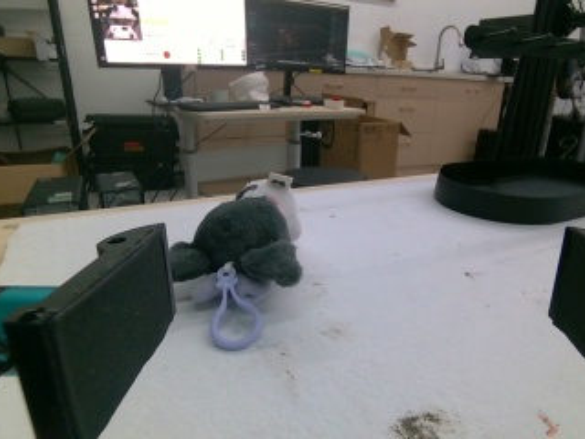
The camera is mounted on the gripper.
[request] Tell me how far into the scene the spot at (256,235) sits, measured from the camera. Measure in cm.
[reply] 24.3cm
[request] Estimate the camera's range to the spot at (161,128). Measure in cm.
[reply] 266.6cm
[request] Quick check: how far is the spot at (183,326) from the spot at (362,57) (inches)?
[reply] 130.5in
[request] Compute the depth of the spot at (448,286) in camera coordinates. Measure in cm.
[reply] 27.4cm
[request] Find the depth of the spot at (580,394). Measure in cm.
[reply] 17.7cm
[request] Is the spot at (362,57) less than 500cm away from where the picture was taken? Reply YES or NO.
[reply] YES
